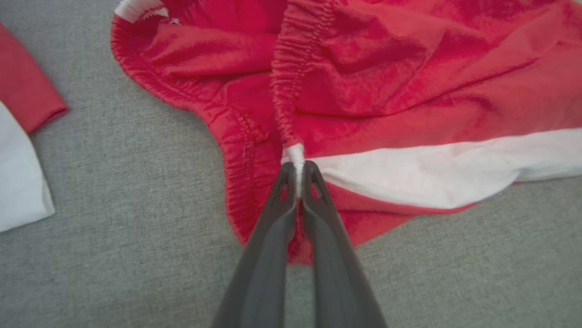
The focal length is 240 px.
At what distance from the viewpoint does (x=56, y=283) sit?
107mm

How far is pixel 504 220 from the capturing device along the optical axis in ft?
0.422

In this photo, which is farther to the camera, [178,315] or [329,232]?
[178,315]

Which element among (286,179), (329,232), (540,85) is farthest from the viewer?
(540,85)

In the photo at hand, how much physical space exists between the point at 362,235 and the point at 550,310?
0.376 feet

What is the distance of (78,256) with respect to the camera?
11.0cm

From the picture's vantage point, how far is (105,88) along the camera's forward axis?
13.2 centimetres

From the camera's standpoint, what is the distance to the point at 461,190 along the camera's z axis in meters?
0.118

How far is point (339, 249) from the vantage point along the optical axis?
2.62 inches

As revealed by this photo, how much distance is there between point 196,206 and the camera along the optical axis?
0.119 metres

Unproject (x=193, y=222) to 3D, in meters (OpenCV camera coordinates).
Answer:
(-0.047, 0.028, 0.117)

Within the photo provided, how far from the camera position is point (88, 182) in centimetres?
11.8

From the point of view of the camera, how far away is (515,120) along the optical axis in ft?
0.393

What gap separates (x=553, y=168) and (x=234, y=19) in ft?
0.609

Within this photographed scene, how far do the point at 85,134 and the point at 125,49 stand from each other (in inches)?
1.96

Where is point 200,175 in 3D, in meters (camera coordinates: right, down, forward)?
(-0.046, 0.006, 0.122)

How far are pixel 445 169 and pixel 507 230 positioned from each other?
0.052 meters

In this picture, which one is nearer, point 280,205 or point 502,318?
point 280,205

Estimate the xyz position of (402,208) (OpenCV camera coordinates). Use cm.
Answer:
(5.4, 2.1, 11.7)

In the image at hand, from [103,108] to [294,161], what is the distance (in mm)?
111

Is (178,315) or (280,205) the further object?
(178,315)

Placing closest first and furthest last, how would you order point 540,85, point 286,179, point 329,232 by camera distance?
1. point 329,232
2. point 286,179
3. point 540,85
